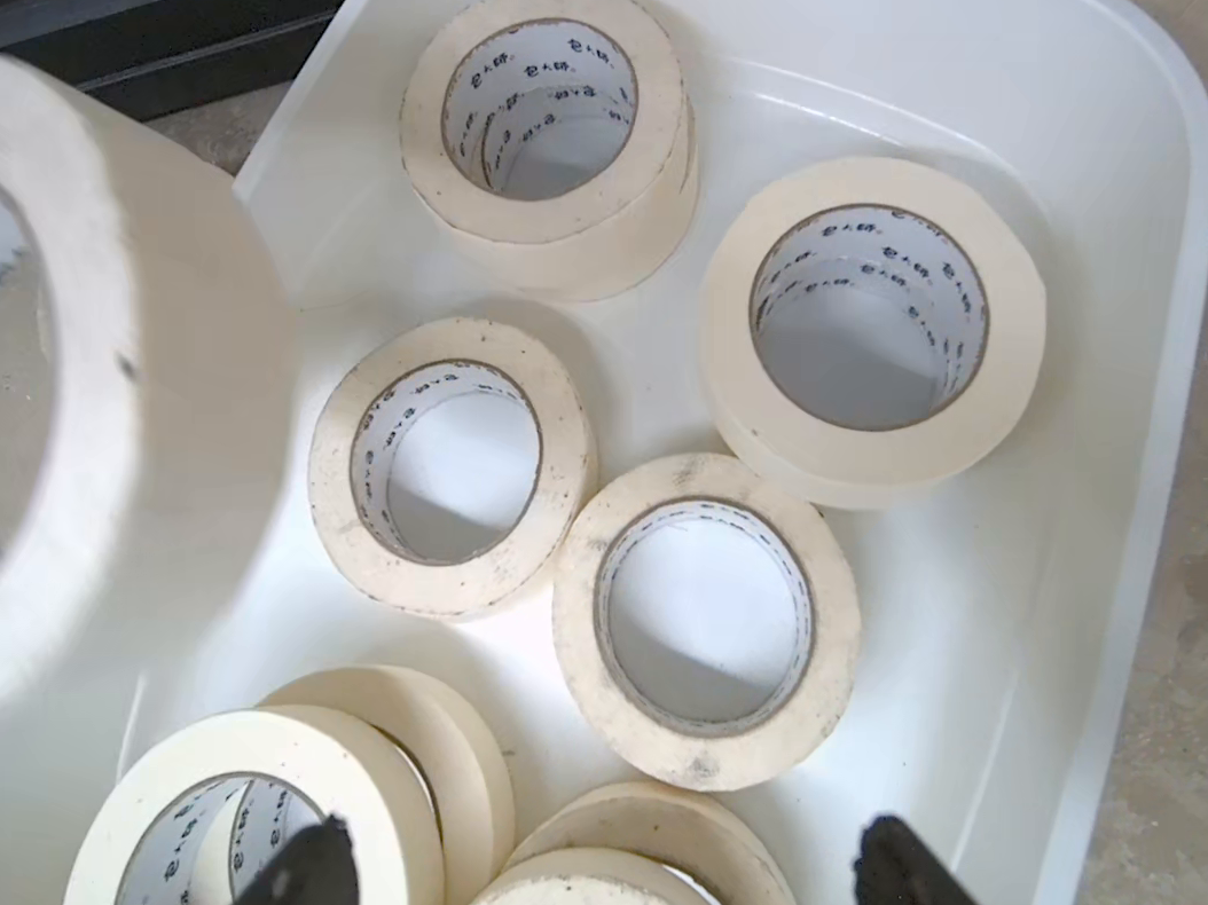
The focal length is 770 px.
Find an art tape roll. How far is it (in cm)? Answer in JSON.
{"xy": [854, 238], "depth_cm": 29.8}
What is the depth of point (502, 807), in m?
0.286
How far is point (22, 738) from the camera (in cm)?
26.8
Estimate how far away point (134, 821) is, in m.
0.253
